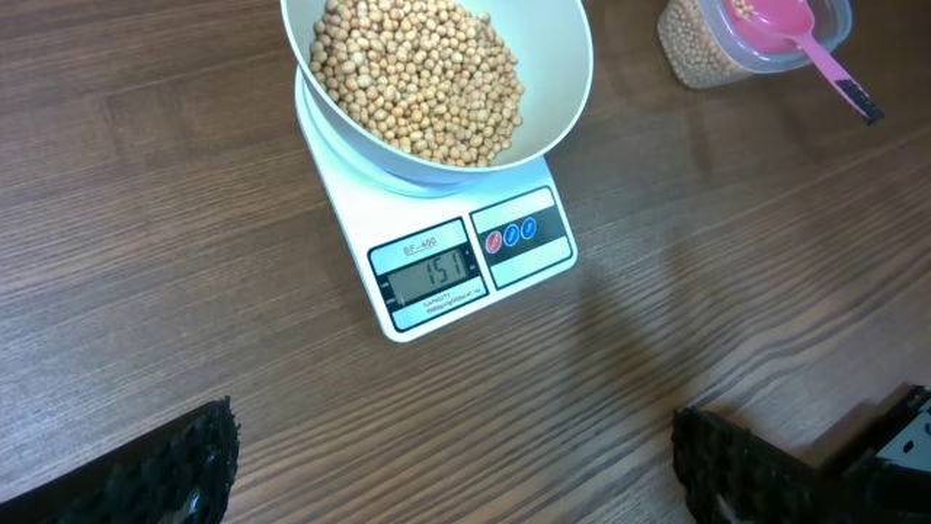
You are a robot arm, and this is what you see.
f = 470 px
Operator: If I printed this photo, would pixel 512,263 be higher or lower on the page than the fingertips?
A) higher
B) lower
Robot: A
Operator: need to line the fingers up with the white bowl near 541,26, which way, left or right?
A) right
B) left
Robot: A
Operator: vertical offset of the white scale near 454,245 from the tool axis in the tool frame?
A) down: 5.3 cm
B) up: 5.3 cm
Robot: A
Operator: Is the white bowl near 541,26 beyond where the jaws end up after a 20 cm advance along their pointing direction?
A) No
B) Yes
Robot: B
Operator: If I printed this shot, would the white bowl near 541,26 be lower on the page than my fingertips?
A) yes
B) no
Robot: B
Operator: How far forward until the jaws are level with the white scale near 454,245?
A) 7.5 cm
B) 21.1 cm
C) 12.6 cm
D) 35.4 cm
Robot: B
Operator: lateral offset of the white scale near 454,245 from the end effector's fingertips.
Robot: left: 0.7 cm
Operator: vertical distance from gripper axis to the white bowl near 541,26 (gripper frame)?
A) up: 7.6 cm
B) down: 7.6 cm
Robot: A
